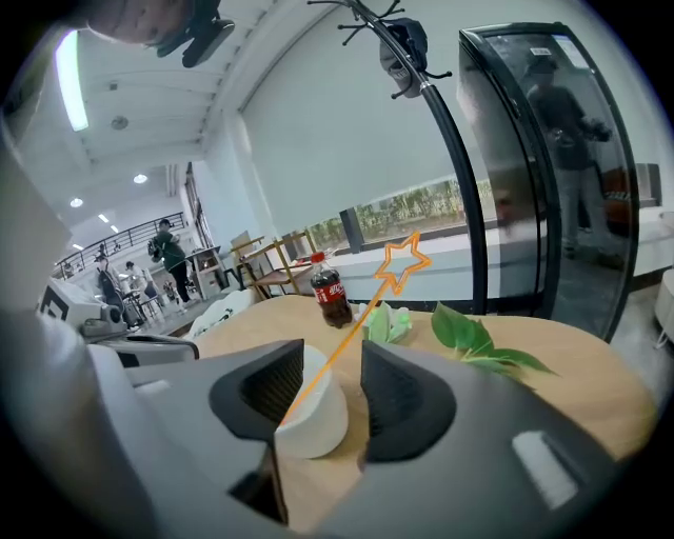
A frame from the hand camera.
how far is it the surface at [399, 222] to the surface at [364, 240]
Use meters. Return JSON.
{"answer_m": 0.314}
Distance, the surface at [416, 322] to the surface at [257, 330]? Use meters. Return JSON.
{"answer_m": 0.398}
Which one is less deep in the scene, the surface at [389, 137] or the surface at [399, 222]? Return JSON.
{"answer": "surface at [389, 137]"}
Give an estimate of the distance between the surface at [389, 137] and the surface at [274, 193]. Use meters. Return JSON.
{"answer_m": 1.188}
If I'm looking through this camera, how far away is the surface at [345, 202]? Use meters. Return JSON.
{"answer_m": 1.095}
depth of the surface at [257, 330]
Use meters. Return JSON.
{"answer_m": 0.399}
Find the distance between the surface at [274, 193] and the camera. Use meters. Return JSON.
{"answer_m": 1.494}
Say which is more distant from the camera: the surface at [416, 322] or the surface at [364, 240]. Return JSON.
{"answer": "surface at [364, 240]"}
